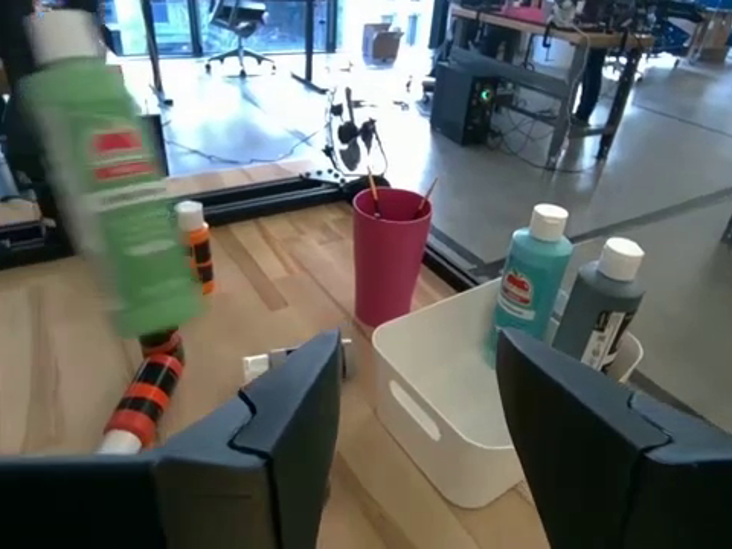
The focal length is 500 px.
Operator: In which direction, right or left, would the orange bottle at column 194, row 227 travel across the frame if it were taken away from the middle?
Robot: left
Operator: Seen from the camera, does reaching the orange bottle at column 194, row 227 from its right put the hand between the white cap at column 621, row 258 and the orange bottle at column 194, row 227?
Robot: yes
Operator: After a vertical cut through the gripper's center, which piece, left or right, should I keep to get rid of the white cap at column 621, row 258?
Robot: left
